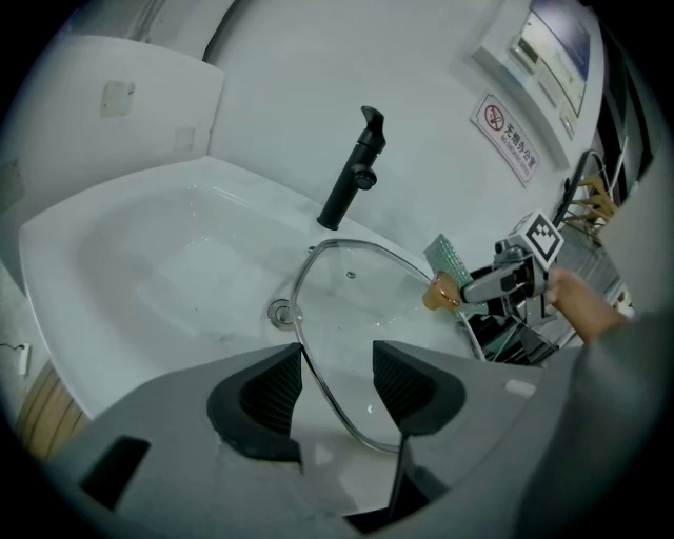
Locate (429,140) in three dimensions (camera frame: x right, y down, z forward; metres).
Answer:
(0.200, -0.277, 0.265)

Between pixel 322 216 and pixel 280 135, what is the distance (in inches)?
9.03

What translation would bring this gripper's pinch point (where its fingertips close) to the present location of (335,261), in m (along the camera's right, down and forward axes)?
(-0.012, -0.063, 0.172)

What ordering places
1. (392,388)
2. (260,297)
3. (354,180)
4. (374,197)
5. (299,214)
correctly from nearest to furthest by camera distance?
1. (392,388)
2. (354,180)
3. (260,297)
4. (299,214)
5. (374,197)

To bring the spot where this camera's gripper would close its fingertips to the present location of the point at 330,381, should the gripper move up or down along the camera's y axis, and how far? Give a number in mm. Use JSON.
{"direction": "down", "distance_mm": 125}

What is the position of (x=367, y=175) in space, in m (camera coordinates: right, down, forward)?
(0.034, -0.107, 0.169)

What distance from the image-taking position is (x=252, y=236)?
0.266 meters

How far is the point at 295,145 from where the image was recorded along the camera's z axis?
0.300m

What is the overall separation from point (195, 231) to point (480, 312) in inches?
18.77

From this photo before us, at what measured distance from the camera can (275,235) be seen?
0.866ft

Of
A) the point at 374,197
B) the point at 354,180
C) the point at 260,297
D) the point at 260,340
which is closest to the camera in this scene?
the point at 354,180

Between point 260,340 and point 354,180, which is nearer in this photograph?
point 354,180

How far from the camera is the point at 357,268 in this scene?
298 mm

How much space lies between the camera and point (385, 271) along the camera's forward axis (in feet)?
1.006

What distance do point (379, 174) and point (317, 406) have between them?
1.464ft

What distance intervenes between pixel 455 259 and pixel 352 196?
0.188 m

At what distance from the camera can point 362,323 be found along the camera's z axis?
0.992ft

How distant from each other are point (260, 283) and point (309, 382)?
0.179 meters

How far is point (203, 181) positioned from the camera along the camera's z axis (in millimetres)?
221

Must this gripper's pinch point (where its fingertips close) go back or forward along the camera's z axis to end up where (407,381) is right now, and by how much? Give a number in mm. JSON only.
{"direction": "back", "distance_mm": 52}

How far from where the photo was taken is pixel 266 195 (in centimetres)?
27.8

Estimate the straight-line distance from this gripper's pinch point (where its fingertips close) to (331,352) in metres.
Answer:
0.164

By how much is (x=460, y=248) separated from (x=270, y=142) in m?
0.566

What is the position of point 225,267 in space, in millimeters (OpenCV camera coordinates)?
(-194, 2, 244)

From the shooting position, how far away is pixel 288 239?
26.6 centimetres

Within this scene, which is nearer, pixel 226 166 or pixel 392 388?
pixel 392 388

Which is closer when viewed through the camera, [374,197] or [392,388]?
[392,388]
